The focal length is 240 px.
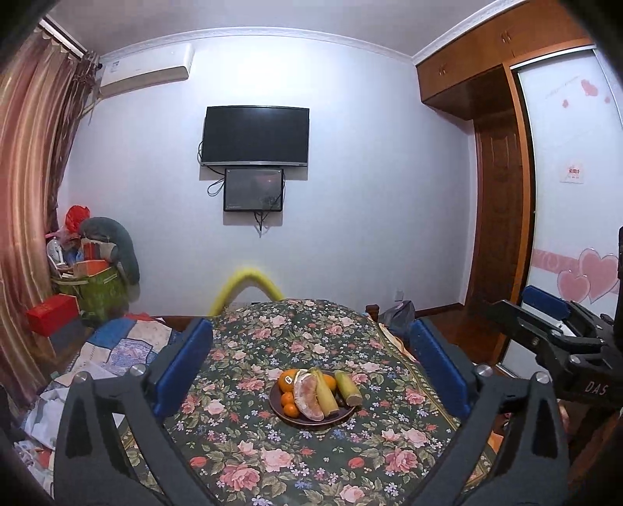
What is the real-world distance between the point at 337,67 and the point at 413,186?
46.86 inches

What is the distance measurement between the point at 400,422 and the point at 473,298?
2.213 metres

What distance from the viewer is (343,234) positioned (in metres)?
1.778

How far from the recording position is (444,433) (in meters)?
0.322

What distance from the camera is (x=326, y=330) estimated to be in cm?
79.8

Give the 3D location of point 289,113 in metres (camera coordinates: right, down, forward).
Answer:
(-0.160, -0.957, 1.468)

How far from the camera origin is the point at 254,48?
1355 millimetres

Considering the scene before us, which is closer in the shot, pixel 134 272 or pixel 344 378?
pixel 344 378

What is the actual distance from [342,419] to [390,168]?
1794 mm

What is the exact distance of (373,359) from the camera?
0.632 m

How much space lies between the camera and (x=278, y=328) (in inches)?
30.77

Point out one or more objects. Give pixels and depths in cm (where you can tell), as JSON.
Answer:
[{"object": "yellow foam arch", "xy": [249, 275], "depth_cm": 163.5}, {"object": "patchwork quilt", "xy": [124, 346], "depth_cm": 72.0}, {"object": "floral cloth", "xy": [273, 459]}, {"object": "dark round plate", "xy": [342, 416], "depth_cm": 38.5}]

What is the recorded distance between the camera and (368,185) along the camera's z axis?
1.757 metres

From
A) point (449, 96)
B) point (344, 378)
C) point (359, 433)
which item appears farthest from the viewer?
point (449, 96)

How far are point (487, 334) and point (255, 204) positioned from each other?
7.374 feet

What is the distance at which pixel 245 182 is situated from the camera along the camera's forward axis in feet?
4.855

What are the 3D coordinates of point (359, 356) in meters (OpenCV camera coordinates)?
(0.137, 0.310, 0.647)

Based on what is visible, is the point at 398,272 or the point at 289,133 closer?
the point at 289,133
